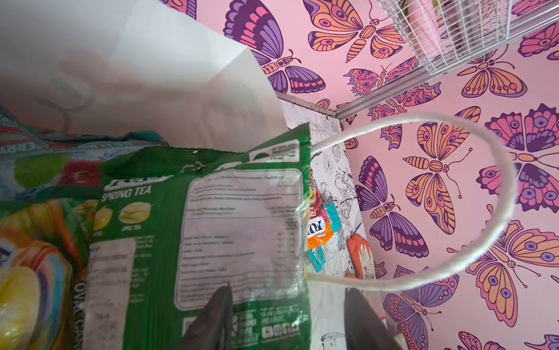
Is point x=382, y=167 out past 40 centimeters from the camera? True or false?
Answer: true
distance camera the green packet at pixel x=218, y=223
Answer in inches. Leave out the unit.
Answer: 4.4
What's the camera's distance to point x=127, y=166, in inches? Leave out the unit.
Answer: 6.2
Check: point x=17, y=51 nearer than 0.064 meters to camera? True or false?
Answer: false
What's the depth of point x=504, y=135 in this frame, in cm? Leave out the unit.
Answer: 58.1
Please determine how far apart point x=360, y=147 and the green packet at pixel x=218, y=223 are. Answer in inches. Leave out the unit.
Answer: 31.7
